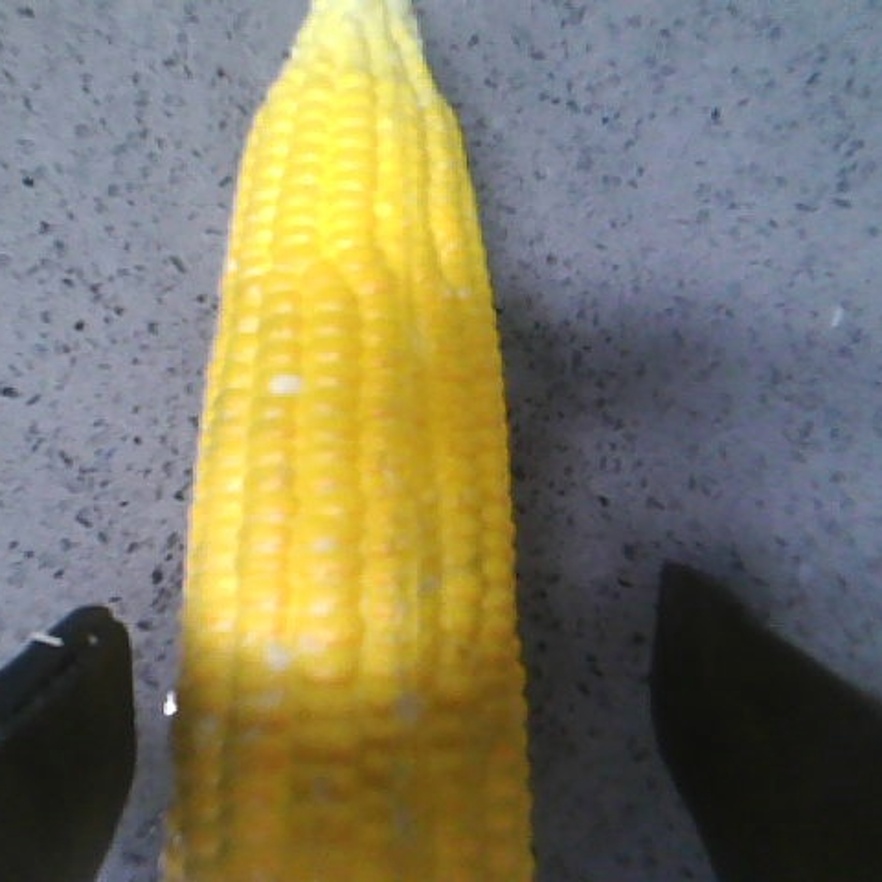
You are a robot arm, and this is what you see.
fingertip-to-corn at pixel (353,715) distance: 0.3 inches
